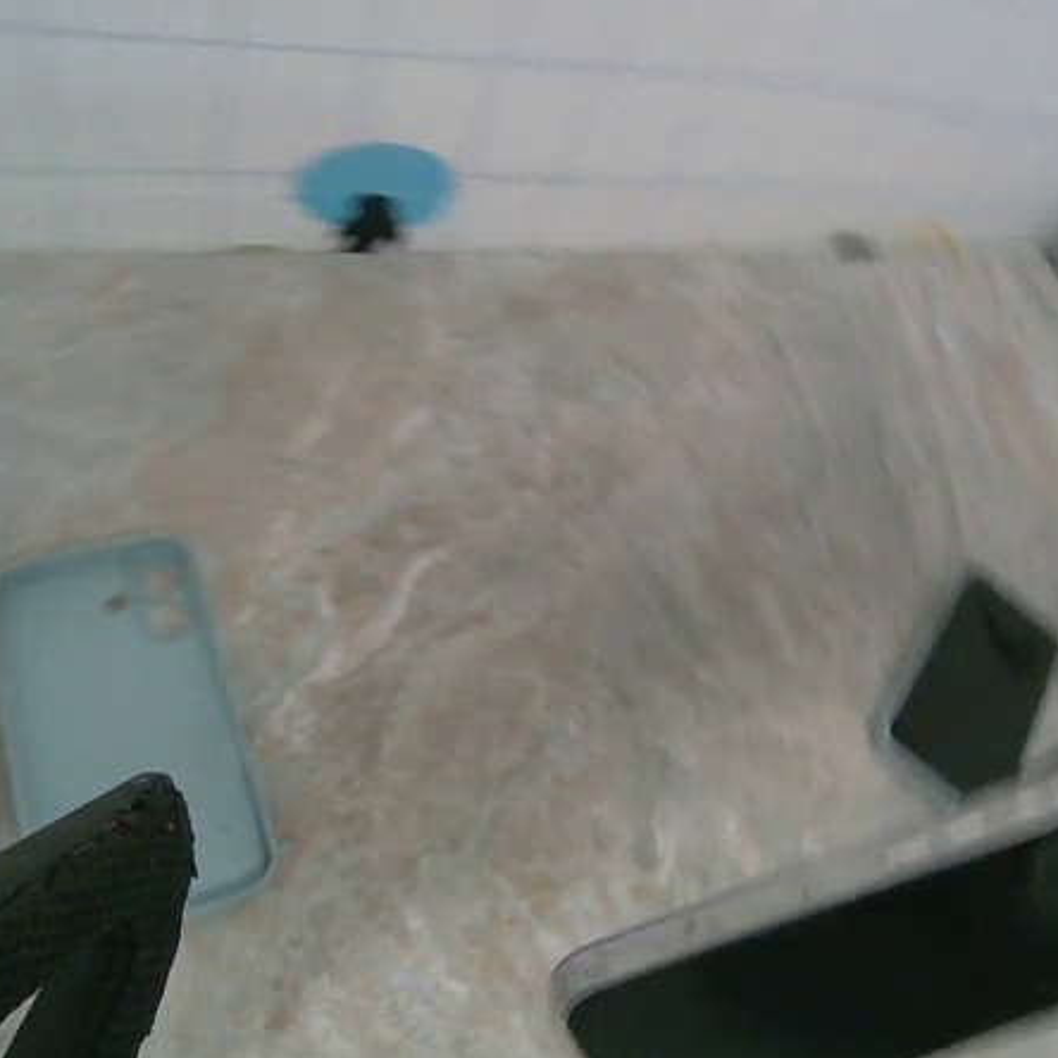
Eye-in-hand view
Looking at the picture, what's the actual width of the phone @ (x=963, y=723) in metres?
0.068 m
Could you estimate how far the phone @ (x=963, y=723) is from the camera in metres?
0.470 m
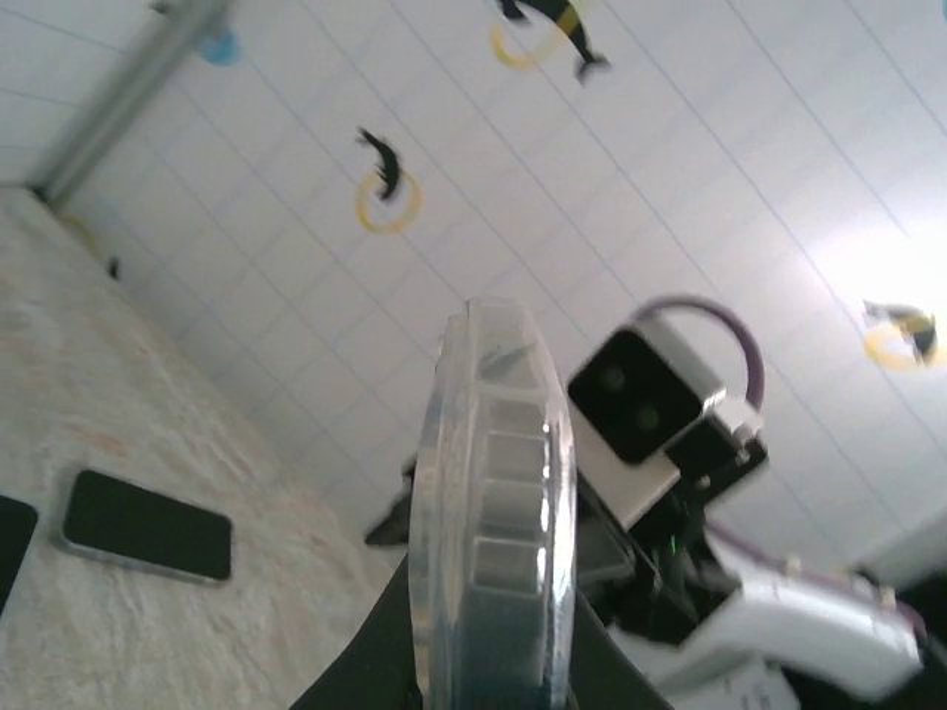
Could you estimate how far the black rectangular phone @ (x=123, y=524) is from the camera in metres?
0.465 m
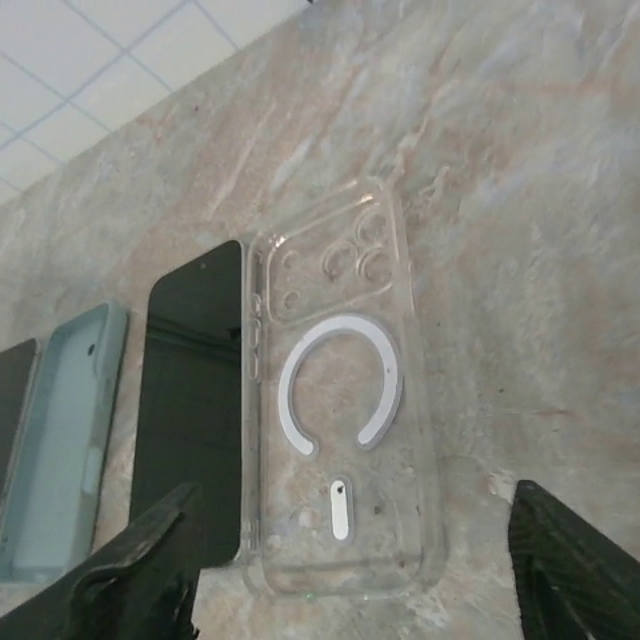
Could you estimate how far the case @ (x=330, y=270) is from the camera in metres?
0.225 m
